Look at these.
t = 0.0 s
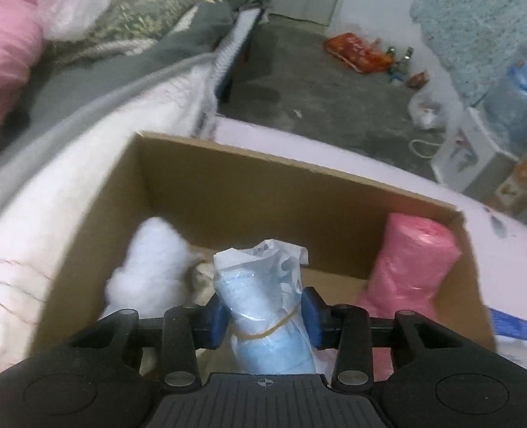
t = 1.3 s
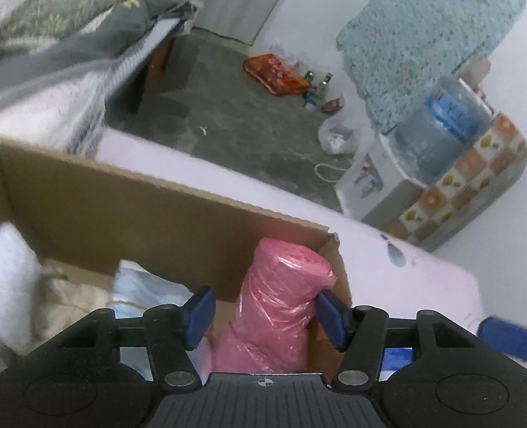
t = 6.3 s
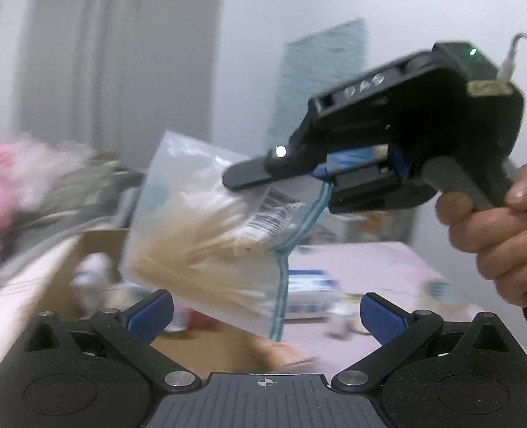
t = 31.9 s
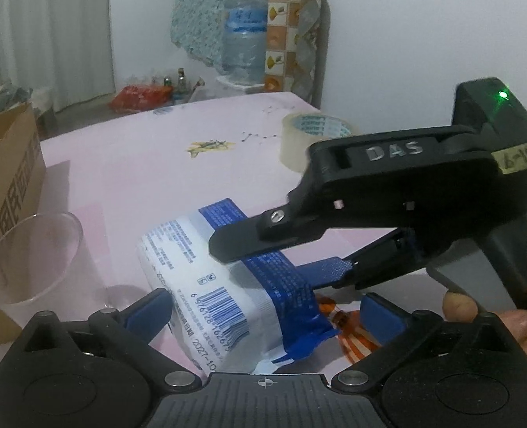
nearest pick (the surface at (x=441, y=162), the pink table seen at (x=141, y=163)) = surface at (x=441, y=162)
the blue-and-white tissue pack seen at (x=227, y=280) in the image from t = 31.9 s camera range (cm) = 14.2
